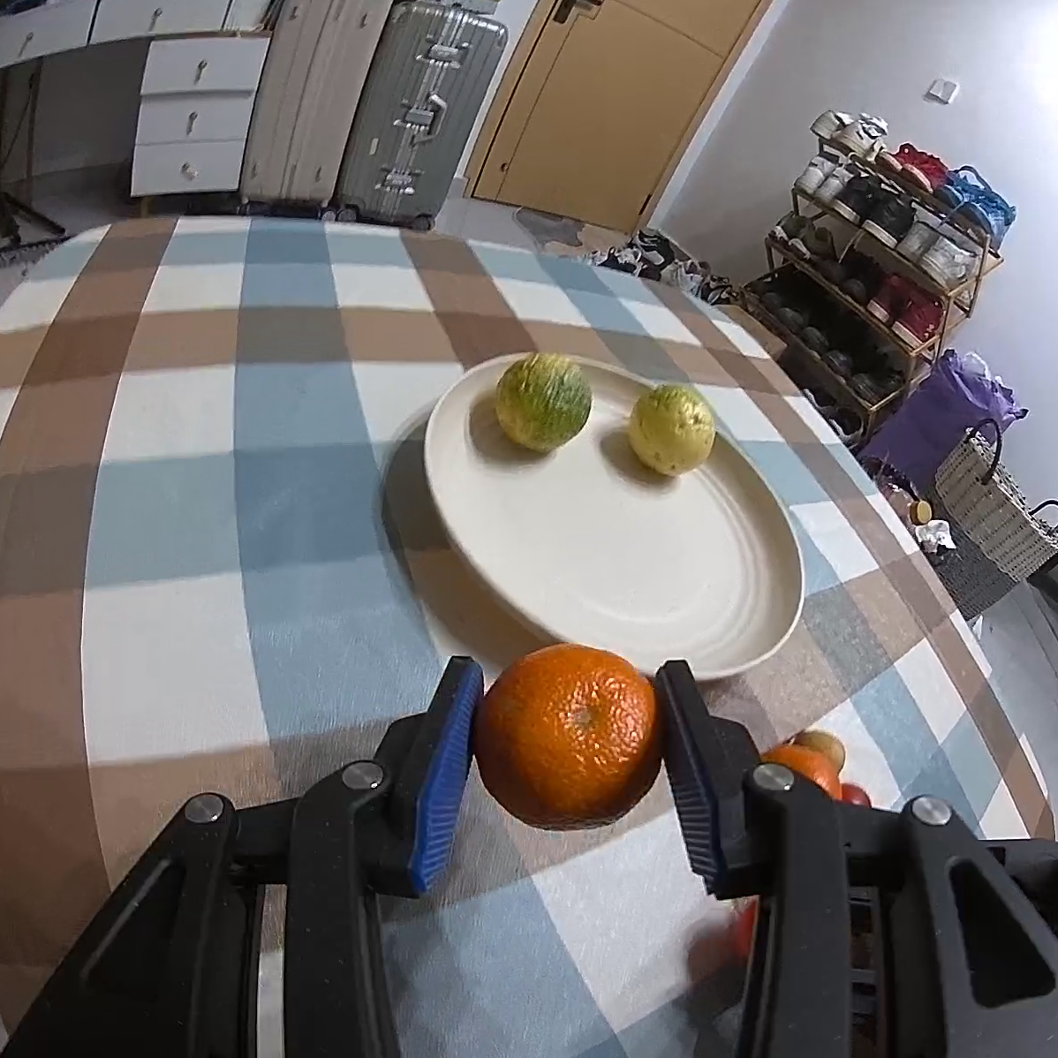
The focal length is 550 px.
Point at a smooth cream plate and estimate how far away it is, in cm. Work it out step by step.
Pixel: (636, 588)
Edge pixels: (438, 402), (787, 637)
Apparent span = sqrt((787 - 438)^2 + (637 - 402)^2) = 421 px
Real span ≈ 19.3 cm
Distance from the camera = focal length * real span / apparent span = 550 * 19.3 / 421 = 25.2 cm
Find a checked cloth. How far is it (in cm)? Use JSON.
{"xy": [168, 544], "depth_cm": 16.6}
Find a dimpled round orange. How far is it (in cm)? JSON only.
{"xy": [570, 749], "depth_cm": 9.3}
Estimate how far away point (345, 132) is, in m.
1.14
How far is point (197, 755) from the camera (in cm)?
12.9
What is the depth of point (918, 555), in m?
0.41
